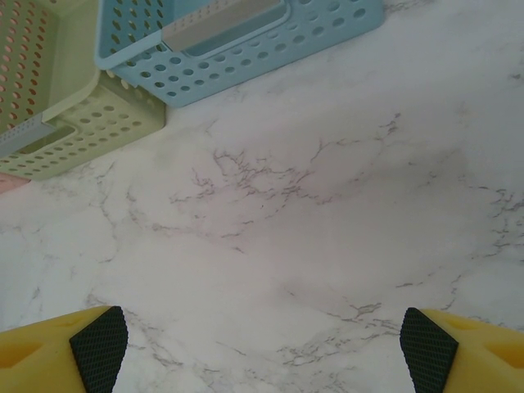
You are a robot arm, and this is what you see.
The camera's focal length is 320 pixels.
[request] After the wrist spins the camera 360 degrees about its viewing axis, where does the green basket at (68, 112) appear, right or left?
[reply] left
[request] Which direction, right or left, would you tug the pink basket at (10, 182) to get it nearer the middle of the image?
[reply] right
